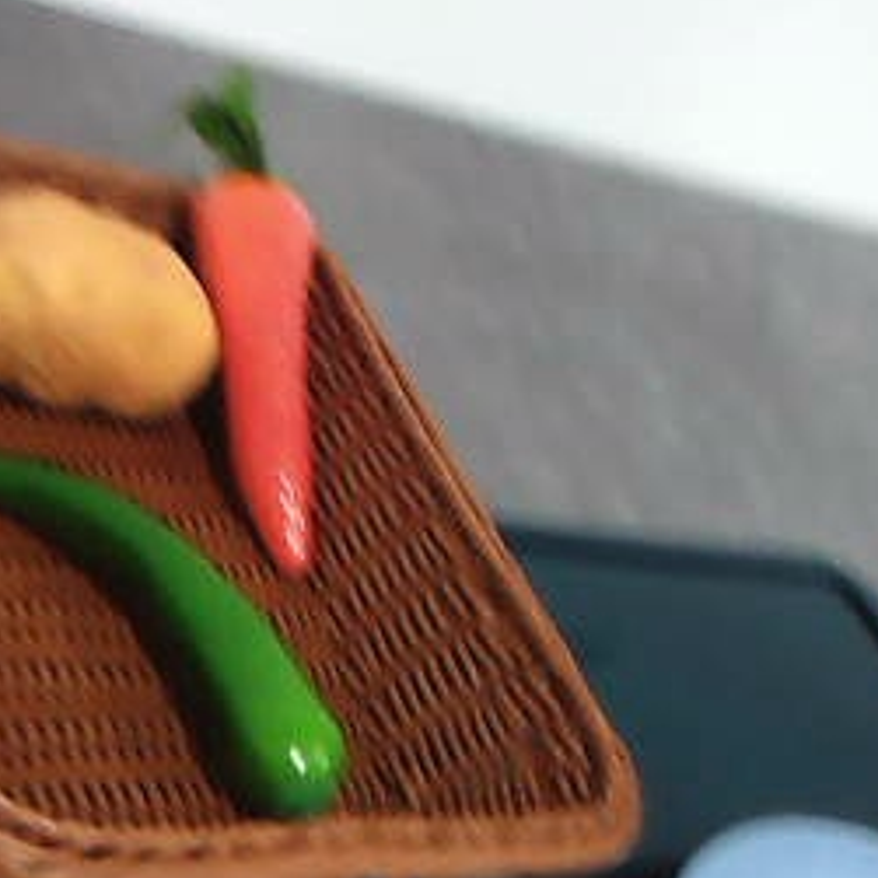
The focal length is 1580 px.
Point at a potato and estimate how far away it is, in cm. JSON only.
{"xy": [57, 299], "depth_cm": 46.3}
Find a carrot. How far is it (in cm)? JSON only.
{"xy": [250, 222], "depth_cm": 51.1}
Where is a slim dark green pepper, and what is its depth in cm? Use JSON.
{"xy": [274, 739], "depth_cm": 39.5}
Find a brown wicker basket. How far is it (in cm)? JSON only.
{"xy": [1, 722], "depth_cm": 40.1}
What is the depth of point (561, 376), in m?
0.698
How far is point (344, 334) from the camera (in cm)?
52.5
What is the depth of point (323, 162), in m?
0.741
